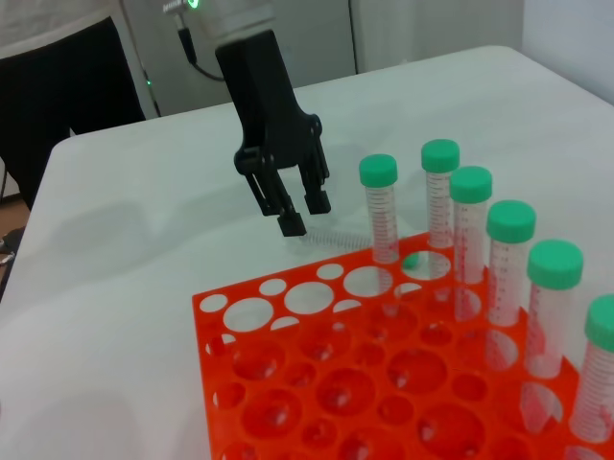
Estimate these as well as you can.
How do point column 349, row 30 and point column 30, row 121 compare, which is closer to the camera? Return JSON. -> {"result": "point column 30, row 121"}
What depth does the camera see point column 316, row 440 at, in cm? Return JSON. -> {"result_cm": 27.3}
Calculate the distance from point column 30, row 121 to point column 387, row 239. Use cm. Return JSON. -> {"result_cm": 97.1}
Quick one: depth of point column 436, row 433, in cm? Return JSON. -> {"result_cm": 27.3}
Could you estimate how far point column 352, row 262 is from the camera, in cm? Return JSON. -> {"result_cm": 36.7}
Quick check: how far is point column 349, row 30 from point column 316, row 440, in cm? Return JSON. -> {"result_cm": 156.5}
